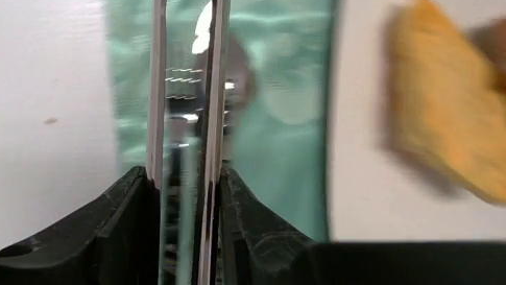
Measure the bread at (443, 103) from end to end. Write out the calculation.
Physical size ≈ 14.1 cm
Opposite edges: (411, 4), (473, 192)
Size in pixels = √((473 - 411)² + (192 - 4)²) = 198 px
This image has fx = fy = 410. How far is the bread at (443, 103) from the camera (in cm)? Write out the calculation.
Depth = focal length · physical size / size in pixels = 410 · 14.1 / 198 = 29.2 cm
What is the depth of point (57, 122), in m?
0.31
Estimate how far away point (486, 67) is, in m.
0.29
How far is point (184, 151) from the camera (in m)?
0.32
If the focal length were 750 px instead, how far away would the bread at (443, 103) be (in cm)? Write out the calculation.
Depth = focal length · physical size / size in pixels = 750 · 14.1 / 198 = 53.4 cm
